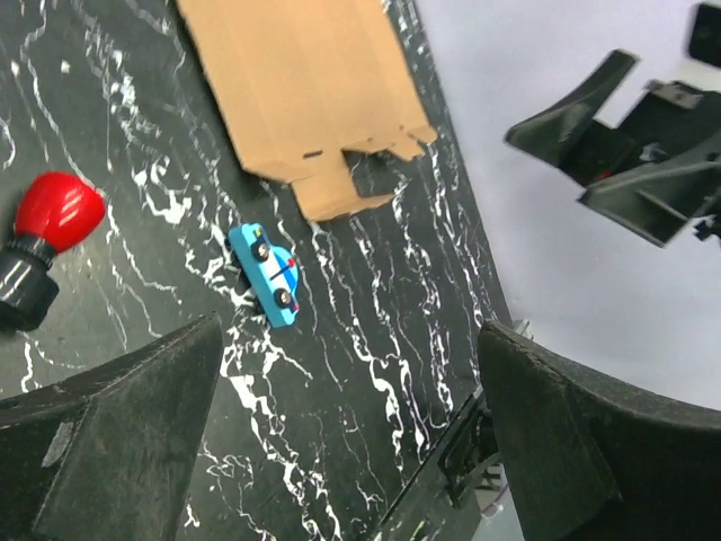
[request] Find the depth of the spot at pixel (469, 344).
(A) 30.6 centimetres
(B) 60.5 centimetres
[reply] B
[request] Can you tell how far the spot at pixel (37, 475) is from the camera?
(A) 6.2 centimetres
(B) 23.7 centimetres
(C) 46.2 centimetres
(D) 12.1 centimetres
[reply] A
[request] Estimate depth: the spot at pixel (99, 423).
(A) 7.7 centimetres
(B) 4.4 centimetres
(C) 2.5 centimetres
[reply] A
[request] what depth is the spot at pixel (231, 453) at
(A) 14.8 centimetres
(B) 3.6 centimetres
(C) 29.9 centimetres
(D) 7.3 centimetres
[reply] C
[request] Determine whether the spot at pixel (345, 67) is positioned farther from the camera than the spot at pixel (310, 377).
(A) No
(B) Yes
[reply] B
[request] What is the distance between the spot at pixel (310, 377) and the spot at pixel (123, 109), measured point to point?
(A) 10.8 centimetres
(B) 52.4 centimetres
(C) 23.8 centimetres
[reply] C
